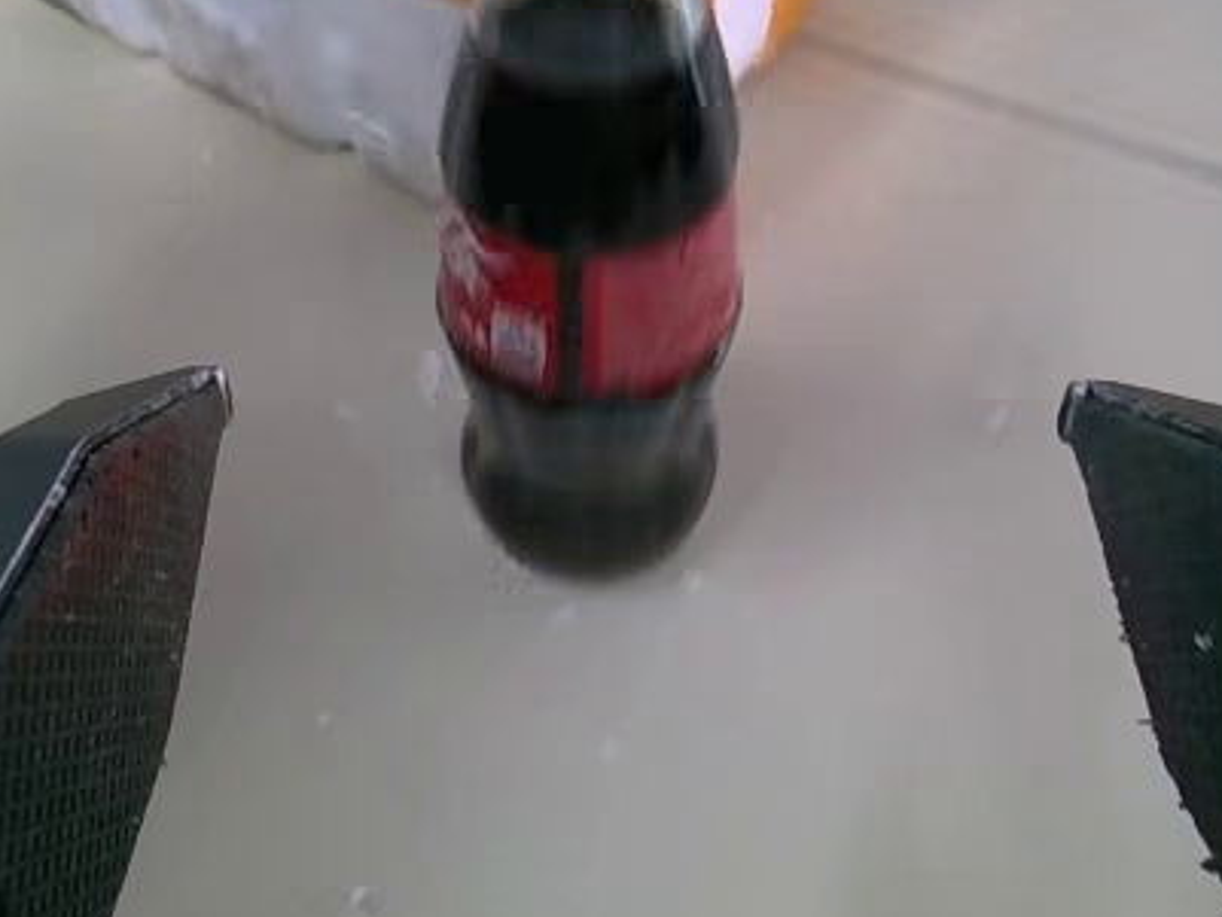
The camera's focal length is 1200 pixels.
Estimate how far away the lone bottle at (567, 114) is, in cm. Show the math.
Real size: about 4.6 cm
Endpoints: (443, 114), (735, 114)
Size in pixels = 735 - 443 = 292 px
Distance = focal length * real size / size in pixels = 1200 * 4.6 / 292 = 18.9 cm
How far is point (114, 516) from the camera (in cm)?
7.6
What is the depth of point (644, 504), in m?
0.24
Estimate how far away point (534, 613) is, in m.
0.26
